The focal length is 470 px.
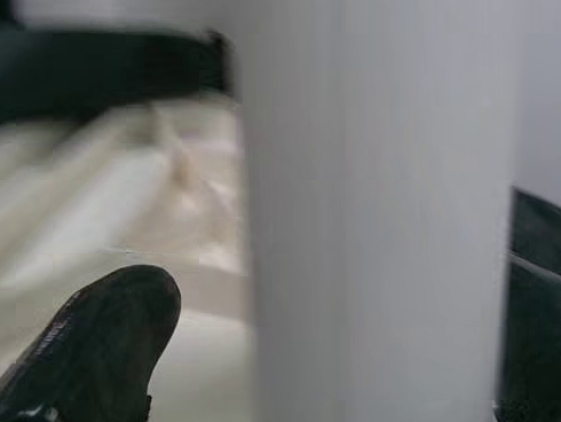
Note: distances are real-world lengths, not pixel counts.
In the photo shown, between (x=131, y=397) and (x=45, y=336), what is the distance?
0.055 feet

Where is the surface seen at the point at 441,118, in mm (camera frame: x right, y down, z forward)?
(21, -12, 62)

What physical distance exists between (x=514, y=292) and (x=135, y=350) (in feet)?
0.198

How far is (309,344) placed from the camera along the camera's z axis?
64mm

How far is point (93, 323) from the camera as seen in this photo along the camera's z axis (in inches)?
2.63

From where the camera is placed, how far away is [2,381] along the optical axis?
66 mm

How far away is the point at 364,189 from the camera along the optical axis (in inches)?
2.38

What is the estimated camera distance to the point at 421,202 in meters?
0.060

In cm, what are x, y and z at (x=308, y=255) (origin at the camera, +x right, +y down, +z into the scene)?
(0.4, 0.6, 6.4)

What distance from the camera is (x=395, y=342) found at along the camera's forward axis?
6.4 cm

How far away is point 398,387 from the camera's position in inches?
2.50

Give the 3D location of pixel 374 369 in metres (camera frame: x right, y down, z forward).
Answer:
(0.013, 0.022, 0.064)

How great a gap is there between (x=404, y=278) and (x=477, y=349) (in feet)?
0.055

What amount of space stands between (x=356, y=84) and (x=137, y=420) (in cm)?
6.4

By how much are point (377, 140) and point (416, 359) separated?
3.1cm

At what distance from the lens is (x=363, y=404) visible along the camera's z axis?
0.205 ft

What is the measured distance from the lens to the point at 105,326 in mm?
68

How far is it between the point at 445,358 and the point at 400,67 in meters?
0.041
